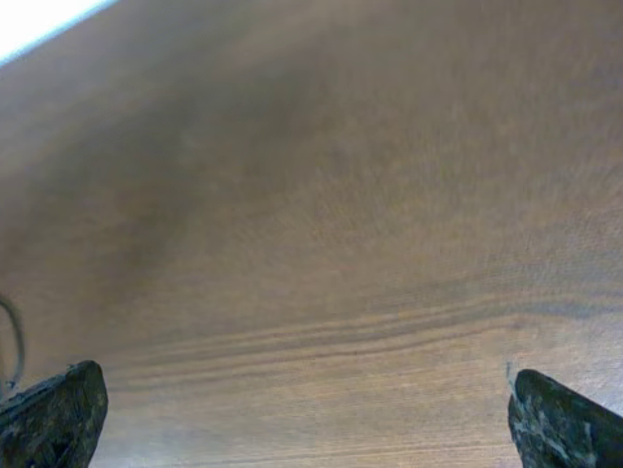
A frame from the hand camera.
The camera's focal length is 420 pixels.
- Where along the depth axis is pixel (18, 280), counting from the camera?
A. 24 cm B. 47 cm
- B.
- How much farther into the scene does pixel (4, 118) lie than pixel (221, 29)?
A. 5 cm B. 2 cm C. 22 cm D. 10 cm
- D.
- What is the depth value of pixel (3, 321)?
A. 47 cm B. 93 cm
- A.
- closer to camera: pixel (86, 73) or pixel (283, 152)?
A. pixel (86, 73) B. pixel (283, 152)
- B.
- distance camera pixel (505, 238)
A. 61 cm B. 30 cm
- B.
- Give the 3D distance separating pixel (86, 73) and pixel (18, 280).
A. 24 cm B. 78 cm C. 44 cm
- A.
